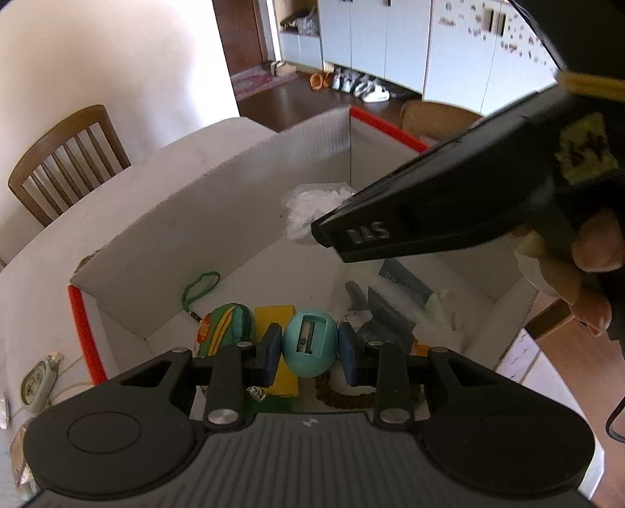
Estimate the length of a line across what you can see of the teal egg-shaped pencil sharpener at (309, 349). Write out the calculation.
Actual size ≈ 3.3 cm
Endpoints: (309, 310), (309, 378)
Apparent size = 378 − 310 = 68 px
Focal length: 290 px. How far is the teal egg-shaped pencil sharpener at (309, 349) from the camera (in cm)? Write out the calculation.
Distance from the camera = focal length × actual size ÷ apparent size = 290 × 3.3 ÷ 68 = 14.1 cm
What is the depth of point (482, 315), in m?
0.227
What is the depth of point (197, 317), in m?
0.246
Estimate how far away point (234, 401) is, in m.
0.066
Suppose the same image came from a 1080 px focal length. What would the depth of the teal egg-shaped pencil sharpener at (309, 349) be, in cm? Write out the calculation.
Distance from the camera = focal length × actual size ÷ apparent size = 1080 × 3.3 ÷ 68 = 52.4 cm
